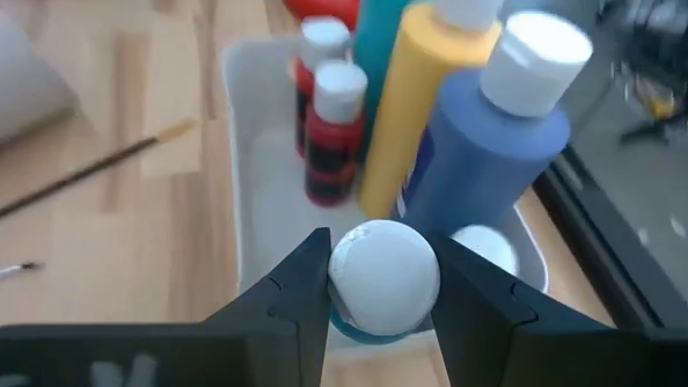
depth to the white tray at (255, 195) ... 27cm
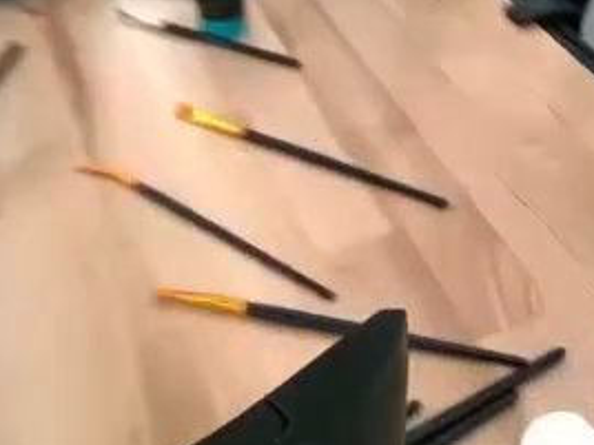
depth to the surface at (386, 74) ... 48cm
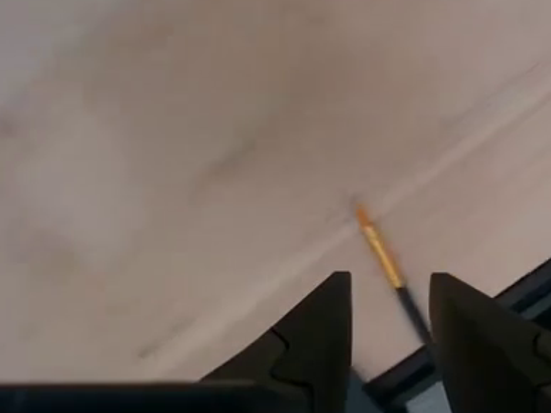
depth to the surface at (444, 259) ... 16cm
